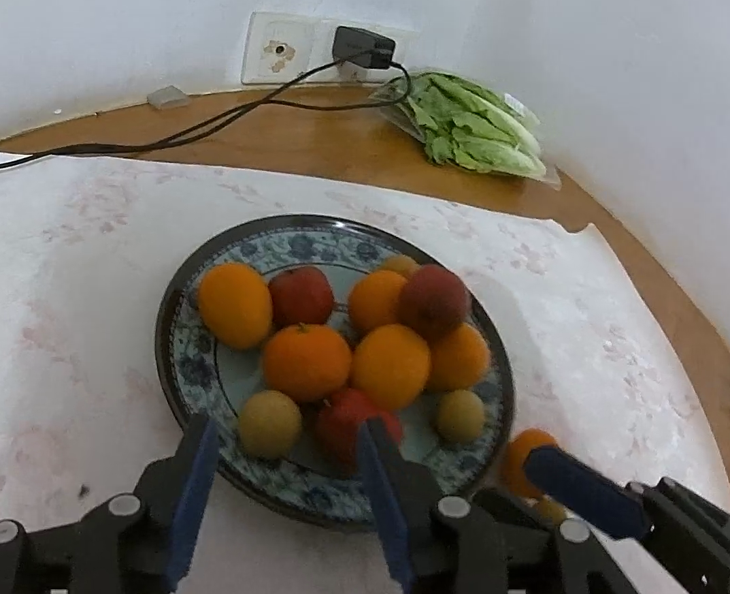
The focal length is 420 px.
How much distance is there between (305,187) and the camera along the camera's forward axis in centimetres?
30.6

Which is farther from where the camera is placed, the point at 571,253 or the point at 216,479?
the point at 571,253

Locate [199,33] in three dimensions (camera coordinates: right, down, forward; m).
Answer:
(-0.149, -0.266, 0.333)

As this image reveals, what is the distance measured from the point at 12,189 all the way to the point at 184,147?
0.464 ft

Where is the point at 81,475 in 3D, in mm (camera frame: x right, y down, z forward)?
(-104, 68, 121)

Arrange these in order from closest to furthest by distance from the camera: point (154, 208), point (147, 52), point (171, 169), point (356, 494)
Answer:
point (356, 494), point (154, 208), point (171, 169), point (147, 52)

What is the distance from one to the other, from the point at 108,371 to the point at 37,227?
120 millimetres

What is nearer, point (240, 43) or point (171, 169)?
point (171, 169)

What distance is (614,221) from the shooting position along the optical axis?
55.2 cm

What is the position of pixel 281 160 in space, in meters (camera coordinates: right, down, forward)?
(-0.066, -0.113, 0.328)

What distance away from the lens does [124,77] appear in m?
0.31

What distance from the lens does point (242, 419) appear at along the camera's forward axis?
0.14 metres

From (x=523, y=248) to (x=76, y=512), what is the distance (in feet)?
1.18

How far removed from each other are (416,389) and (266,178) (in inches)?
7.91

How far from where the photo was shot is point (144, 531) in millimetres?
63

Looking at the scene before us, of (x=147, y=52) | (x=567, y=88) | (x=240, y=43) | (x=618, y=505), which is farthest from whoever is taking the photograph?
(x=567, y=88)

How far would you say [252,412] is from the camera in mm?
143

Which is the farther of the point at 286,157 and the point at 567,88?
the point at 567,88

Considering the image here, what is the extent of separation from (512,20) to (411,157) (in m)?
0.39

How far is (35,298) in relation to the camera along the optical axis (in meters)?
0.16

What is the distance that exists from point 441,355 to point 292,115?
0.32 metres

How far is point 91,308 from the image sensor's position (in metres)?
0.17

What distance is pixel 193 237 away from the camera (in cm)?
23.0
